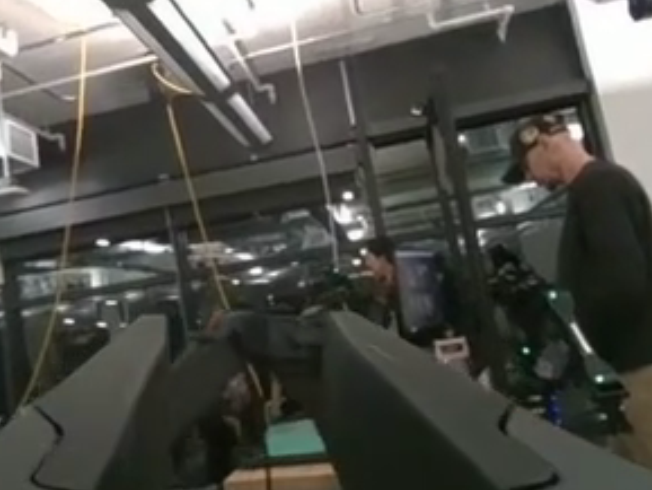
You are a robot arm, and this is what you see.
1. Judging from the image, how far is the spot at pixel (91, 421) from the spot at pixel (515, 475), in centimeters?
3.8 centimeters
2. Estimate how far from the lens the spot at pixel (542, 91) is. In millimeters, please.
4863 millimeters
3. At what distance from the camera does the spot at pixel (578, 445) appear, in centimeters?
7.2 centimeters
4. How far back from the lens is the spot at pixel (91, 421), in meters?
0.068 meters
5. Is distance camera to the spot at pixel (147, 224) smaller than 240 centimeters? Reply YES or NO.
NO
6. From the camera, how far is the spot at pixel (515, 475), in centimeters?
6.5 centimeters
